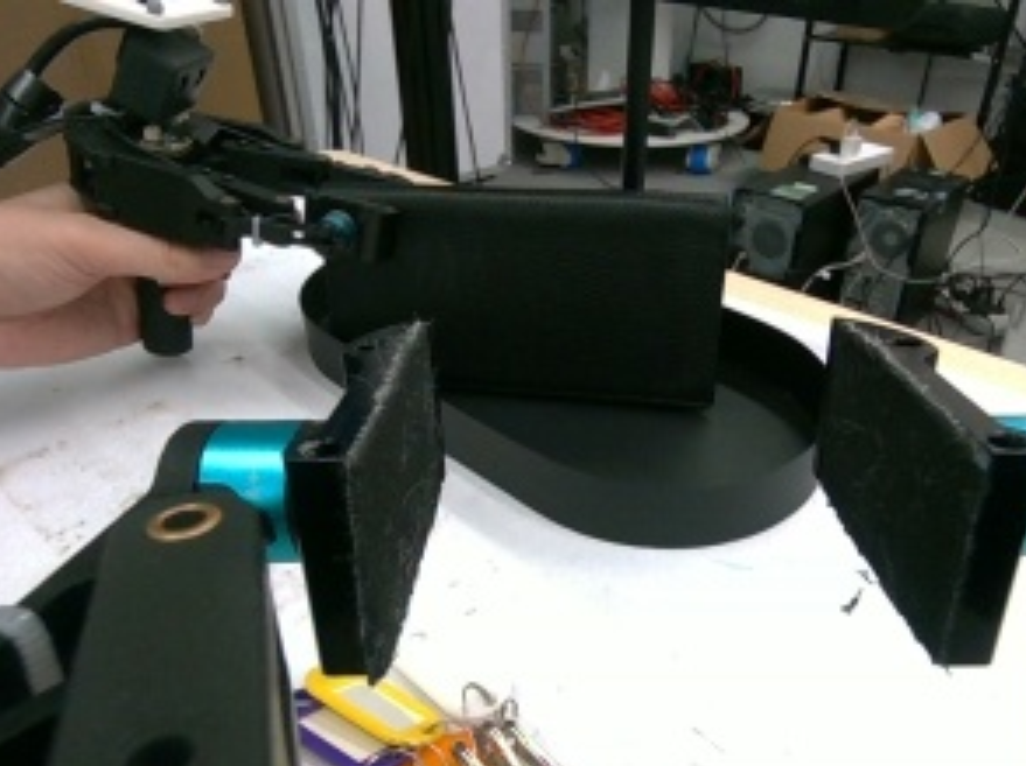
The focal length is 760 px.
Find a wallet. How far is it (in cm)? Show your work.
Pixel: (562, 285)
Opposite edges: (317, 274), (719, 302)
Size in pixels = sqrt((719 - 317)^2 + (302 - 274)^2) = 403 px
Real size: about 19.4 cm
Depth = focal length * real size / size in pixels = 760 * 19.4 / 403 = 36.6 cm
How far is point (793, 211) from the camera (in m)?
1.54
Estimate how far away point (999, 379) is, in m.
0.40
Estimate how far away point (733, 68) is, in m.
3.23
